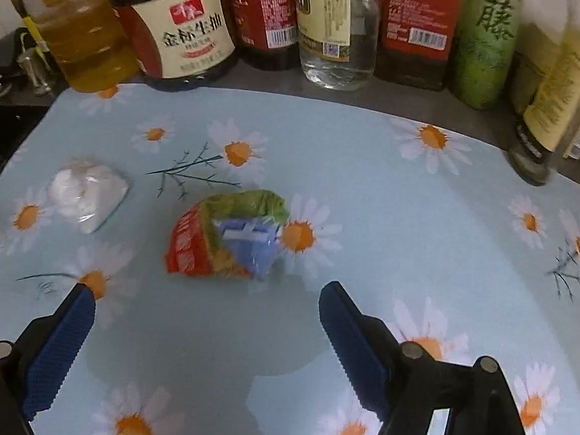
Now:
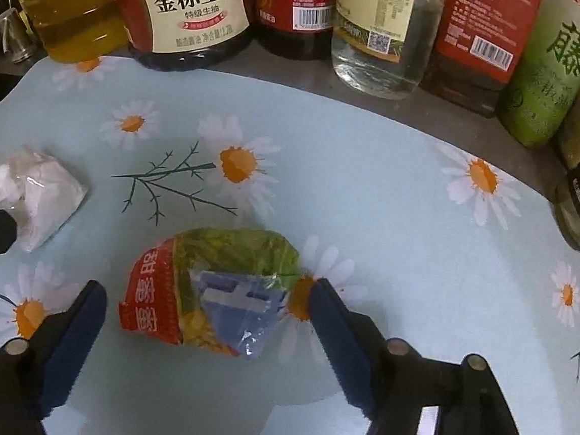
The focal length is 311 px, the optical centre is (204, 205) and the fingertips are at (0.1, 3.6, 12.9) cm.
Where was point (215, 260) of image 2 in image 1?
[229, 212]
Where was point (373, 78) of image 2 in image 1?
[336, 76]
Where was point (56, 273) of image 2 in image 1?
[112, 246]
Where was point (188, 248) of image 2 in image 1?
[210, 206]
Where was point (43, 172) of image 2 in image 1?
[98, 172]
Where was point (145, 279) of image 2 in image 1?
[182, 233]
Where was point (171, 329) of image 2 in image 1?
[204, 264]
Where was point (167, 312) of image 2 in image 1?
[200, 253]
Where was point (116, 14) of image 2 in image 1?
[127, 50]
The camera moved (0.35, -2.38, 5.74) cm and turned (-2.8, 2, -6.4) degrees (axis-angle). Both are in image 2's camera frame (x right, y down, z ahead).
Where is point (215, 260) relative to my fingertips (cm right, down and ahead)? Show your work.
Same point in image 1: (229, 212)
Lens distortion: small
With the camera's turn undone = (229, 212) rotated by (2.8, -2, 6.4) degrees = (218, 199)
Parallax in y = 199 - 260 = -61 px
Pixels from centre = 199 - 205 = -6 px
Depth = (focal length * move down - pixels from centre * move ahead) / parallax = (311 * (-2.38) - (-6) * 5.74) / (-61) = (-740.18 - (-34.44)) / (-61) = -705.74 / (-61) = 11.6 cm
Right of the camera = (x - centre x) * depth / focal length = (215 - 204) * 11.6 / 311 = 0.4 cm
Down from the camera = (y - centre y) * depth / focal length = (260 - 205) * 11.6 / 311 = 2.1 cm
From the fingertips = (right, down, depth) - fingertips = (0.4, 2.1, 11.6) - (0.1, 3.6, 12.9) = (0.3, -1.5, -1.3) cm
Would closing now pinch that exact spot? no
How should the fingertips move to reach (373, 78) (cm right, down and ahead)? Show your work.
Same point in image 1: (336, 76)
Lens distortion: too large to triangulate
Estimated depth: about 15.5 cm
Right of the camera: about 10.1 cm
Down from the camera: about -7.6 cm
From the fingertips = (right, down, depth) - fingertips = (10.1, -7.6, 15.5) - (0.1, 3.6, 12.9) = (10.0, -11.2, 2.6) cm
Would closing now pinch that exact spot? no
